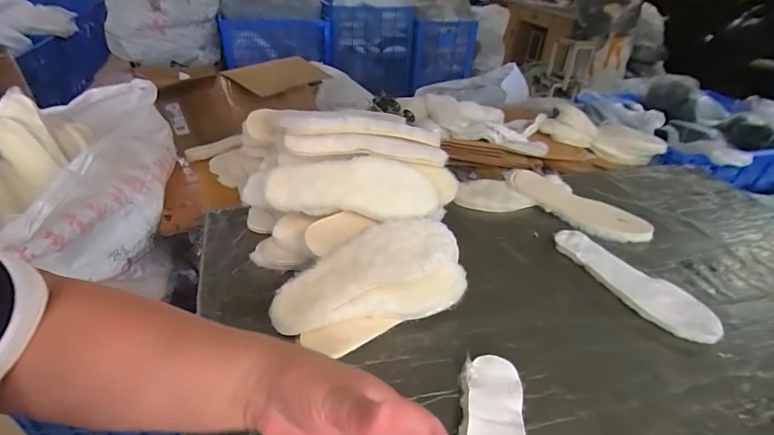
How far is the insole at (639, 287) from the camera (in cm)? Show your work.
Opposite edges: (554, 239), (722, 337)
True size ≈ 32.9 cm
Size in the image = √((722 − 554)² + (337 − 239)²) = 194 px
Focal length ≈ 400 px
Depth = focal length × true size ÷ size in the image = 400 × 32.9 ÷ 194 = 67.8 cm
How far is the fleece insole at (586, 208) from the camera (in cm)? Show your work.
Opposite edges: (504, 177), (650, 240)
True size ≈ 33.4 cm
Size in the image = √((650 − 504)² + (240 − 177)²) = 159 px
Depth = focal length × true size ÷ size in the image = 400 × 33.4 ÷ 159 = 84.0 cm
